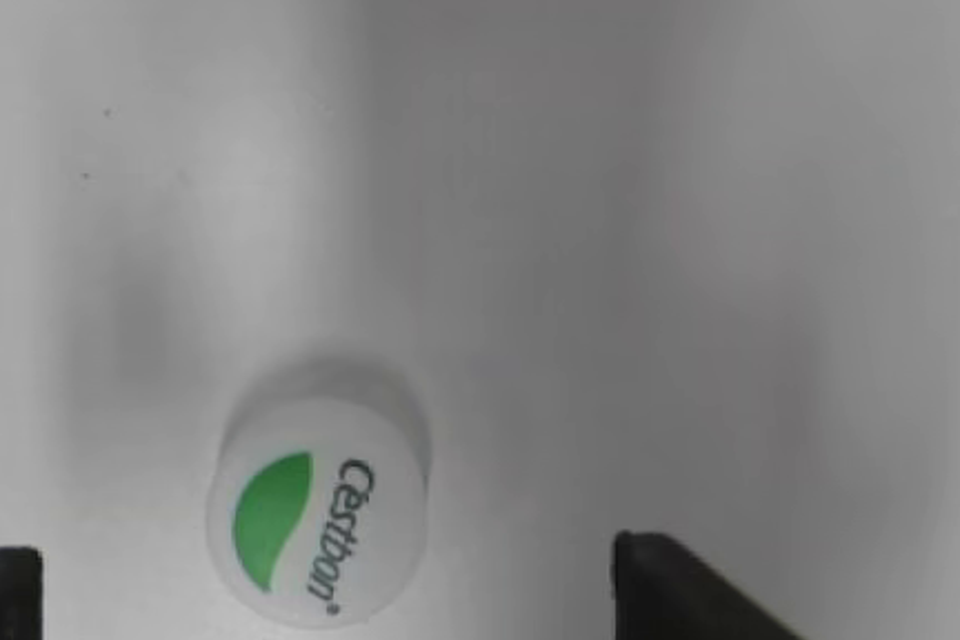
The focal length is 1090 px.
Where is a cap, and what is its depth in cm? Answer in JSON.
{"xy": [314, 512], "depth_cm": 14.9}
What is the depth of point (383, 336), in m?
0.154
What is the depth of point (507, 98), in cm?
14.5
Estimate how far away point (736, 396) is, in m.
0.154
